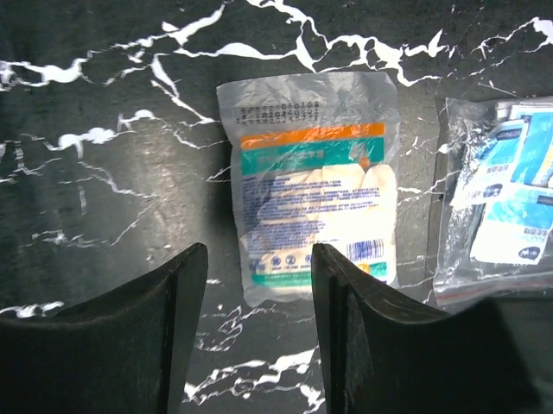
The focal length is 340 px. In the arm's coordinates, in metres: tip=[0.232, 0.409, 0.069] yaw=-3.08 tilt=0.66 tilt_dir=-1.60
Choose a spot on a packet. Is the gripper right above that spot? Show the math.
Packet: pixel (314, 135)
Going straight down, the gripper lands at: (255, 221)
Offset right in the image ≈ 0.033 m
Offset up in the image ≈ 0.048 m
Image right, in the arm's axes = (cos(yaw), sin(yaw)) = (cos(-3.08), sin(-3.08)) = (-0.998, -0.062)
Image up, in the arm's axes = (-sin(yaw), cos(yaw)) = (0.062, -0.998)
Move = offset right × image right + offset up × image up = 0.033 × (-0.998, -0.062) + 0.048 × (0.062, -0.998) = (-0.030, -0.050) m
Goal = tip + move = (0.232, 0.409) + (-0.030, -0.050) = (0.202, 0.359) m
Distance to move = √((-0.030)² + (-0.050)²) = 0.058 m
Lined up (within 0.02 m)? 0.058 ≥ 0.02, so no
